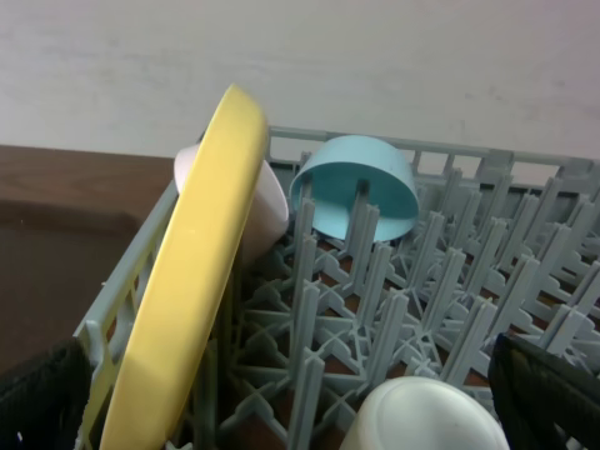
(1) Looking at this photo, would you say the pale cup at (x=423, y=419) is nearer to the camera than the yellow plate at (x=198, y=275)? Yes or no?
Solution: No
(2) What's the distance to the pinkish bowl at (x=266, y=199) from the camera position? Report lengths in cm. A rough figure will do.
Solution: I'd say 33 cm.
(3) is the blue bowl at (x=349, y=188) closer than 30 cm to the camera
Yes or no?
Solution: No
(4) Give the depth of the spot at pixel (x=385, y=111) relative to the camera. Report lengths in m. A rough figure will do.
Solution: Estimated at 0.59 m.
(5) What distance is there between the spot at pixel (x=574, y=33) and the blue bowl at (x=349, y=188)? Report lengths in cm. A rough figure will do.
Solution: My estimate is 41 cm.
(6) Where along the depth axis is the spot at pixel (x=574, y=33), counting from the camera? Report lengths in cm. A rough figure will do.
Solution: It's roughly 55 cm from the lens.
